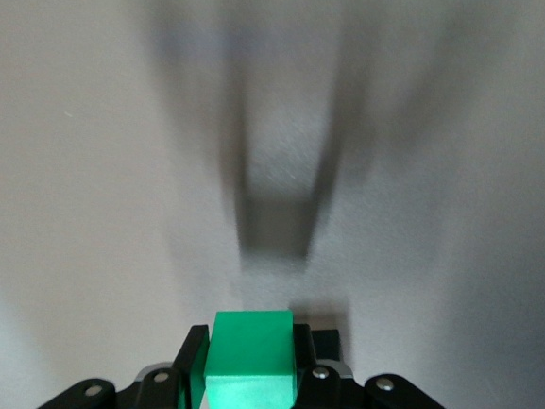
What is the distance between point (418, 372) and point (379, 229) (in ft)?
0.411

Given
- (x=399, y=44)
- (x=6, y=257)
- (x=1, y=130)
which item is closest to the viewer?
(x=399, y=44)

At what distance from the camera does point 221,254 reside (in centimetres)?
19.9

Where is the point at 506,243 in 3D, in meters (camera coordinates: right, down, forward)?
(0.115, 0.019, 0.177)

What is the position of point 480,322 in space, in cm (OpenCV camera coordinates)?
(12.1, 6.9, 20.9)

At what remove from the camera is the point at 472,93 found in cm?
14.1

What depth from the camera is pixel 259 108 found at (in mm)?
152

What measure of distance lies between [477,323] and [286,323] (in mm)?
125

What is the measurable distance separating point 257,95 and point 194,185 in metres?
0.054

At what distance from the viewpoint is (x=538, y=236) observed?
0.173 metres

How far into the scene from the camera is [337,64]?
0.140 m

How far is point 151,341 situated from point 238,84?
7.36 inches

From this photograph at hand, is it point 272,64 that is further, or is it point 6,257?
point 6,257

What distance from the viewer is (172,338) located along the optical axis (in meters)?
0.244

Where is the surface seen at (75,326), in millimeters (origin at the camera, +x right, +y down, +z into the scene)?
(-134, 83, 246)

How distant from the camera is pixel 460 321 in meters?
0.210

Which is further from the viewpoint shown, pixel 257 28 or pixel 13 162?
pixel 13 162

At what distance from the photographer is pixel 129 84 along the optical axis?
0.152m

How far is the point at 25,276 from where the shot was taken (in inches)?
8.77

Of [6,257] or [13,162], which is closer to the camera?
[13,162]

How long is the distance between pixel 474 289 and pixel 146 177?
0.593ft

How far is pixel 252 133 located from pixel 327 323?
12.8cm

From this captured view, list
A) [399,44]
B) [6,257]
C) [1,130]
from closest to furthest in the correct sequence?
[399,44] → [1,130] → [6,257]
